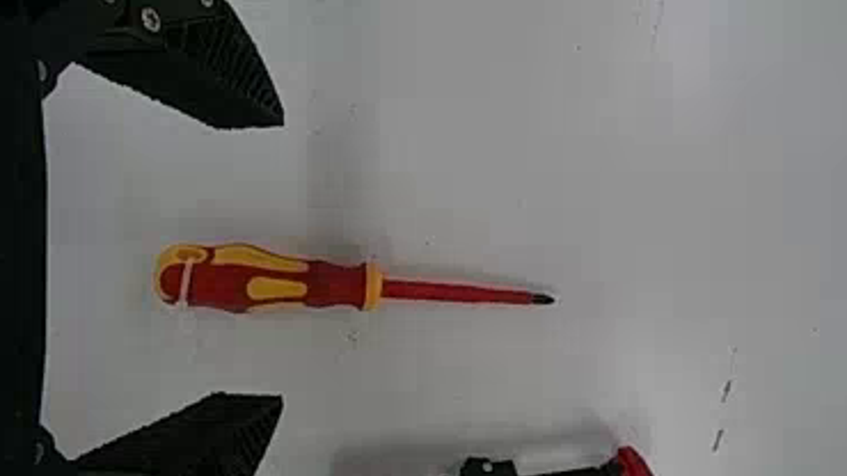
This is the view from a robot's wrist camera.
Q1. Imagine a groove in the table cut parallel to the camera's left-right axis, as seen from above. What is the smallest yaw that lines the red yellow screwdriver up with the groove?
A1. 4 deg

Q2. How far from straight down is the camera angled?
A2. 12 deg

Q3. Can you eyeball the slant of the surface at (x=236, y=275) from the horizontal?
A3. 19 deg

